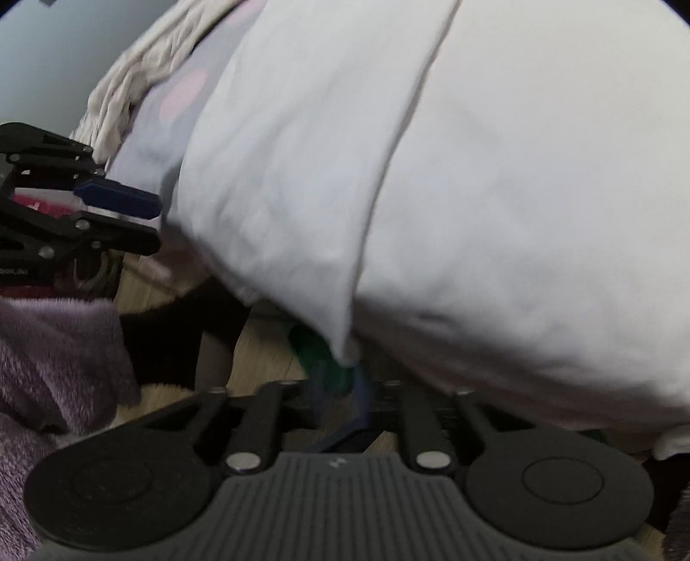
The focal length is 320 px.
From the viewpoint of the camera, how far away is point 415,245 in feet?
0.41

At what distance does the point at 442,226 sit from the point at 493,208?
0.071 feet

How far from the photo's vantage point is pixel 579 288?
0.09 metres

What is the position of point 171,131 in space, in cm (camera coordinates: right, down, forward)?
(-16.1, -15.5, 25.1)

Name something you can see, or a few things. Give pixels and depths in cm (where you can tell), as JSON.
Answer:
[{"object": "cream cloth", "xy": [142, 65], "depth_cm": 30.4}, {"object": "purple fleece sleeve", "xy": [56, 354]}]

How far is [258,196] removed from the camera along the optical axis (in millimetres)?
170

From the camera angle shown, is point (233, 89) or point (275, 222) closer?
point (275, 222)

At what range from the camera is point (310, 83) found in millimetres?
172

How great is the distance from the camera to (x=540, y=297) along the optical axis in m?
0.10

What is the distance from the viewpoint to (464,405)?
0.08 meters

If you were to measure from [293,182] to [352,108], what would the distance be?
0.05 meters

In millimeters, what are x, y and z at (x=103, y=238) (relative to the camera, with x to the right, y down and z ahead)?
(-123, -28, 134)

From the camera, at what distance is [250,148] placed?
7.18 inches

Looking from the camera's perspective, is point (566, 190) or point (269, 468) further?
point (566, 190)

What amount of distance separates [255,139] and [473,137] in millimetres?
132

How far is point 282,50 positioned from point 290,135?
104mm

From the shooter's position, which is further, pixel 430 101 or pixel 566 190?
pixel 430 101

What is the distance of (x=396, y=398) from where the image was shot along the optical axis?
94mm
